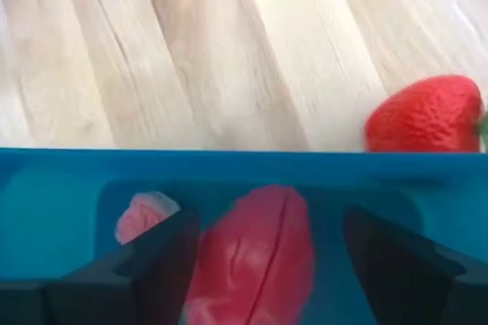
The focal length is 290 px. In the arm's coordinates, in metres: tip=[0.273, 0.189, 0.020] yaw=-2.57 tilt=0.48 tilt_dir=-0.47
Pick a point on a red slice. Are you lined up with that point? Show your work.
Red slice: pixel (251, 287)
Going straight down, the gripper lands at: (276, 213)
Error right in the picture ≈ -0.008 m
Error up in the picture ≈ -0.025 m
Picture right, in the arm's axes = (cos(yaw), sin(yaw)) = (cos(-2.57), sin(-2.57)) = (-0.841, -0.541)
Picture up, in the arm's axes = (-sin(yaw), cos(yaw)) = (0.541, -0.841)
Move = error right × picture right + error up × picture up = -0.008 × (-0.841, -0.541) + (-0.025) × (0.541, -0.841) = (-0.007, 0.025) m
Goal = tip + move = (0.273, 0.189) + (-0.007, 0.025) = (0.266, 0.214) m
Length of the move = √((-0.007)² + 0.025²) = 0.026 m
Lined up (within 0.02 m)? 0.026 ≥ 0.02, so no
